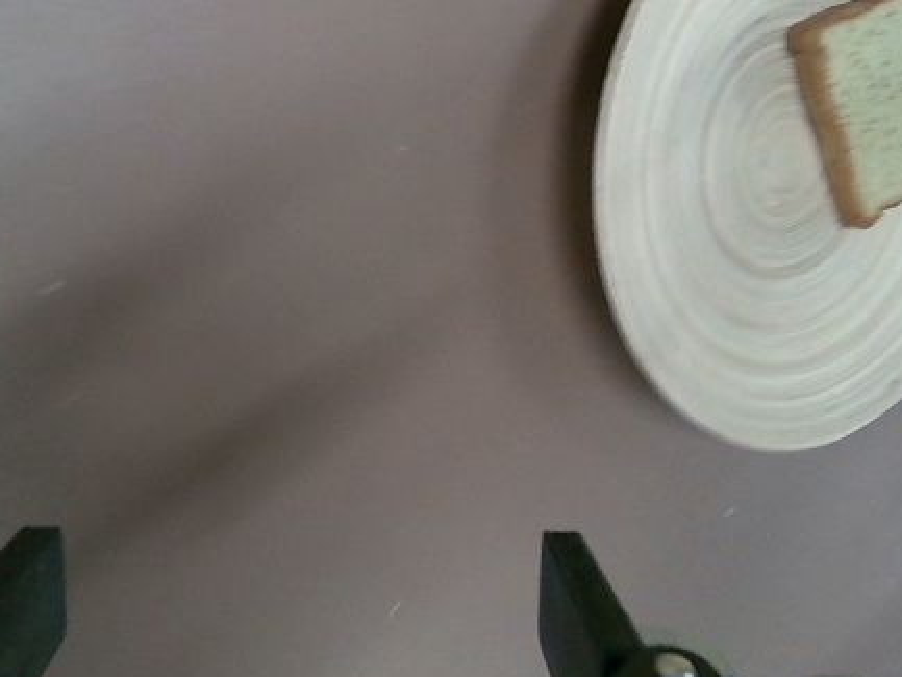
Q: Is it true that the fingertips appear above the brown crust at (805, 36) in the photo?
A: No.
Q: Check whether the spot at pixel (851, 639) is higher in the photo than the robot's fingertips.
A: No.
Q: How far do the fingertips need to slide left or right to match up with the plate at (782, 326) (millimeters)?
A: Right by 233 mm.
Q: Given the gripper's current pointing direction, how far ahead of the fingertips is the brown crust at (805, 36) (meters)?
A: About 0.238 m.
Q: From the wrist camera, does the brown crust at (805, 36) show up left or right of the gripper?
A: Right.
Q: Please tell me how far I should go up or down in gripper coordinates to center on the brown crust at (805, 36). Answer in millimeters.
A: Up by 142 mm.
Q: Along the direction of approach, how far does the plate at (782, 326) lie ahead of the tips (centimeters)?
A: About 25.7 cm.
